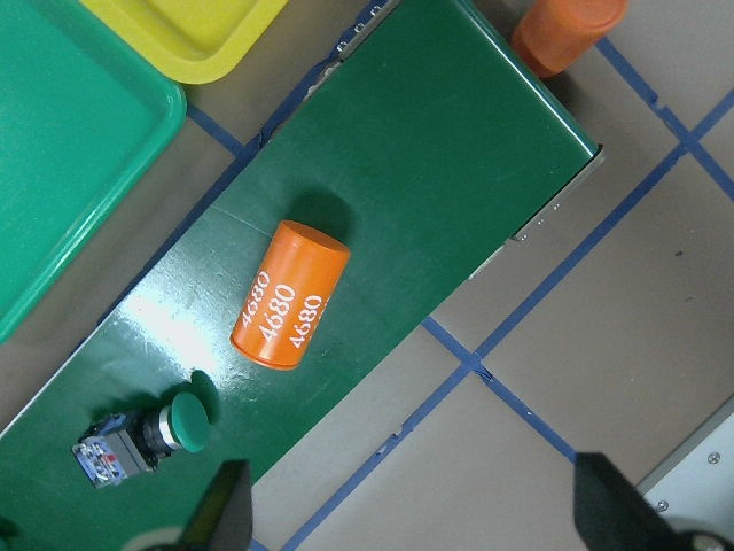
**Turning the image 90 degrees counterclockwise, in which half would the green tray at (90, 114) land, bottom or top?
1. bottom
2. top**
1

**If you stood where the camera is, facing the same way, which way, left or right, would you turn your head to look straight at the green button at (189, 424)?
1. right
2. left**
2

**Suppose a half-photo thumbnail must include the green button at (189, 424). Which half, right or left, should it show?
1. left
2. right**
1

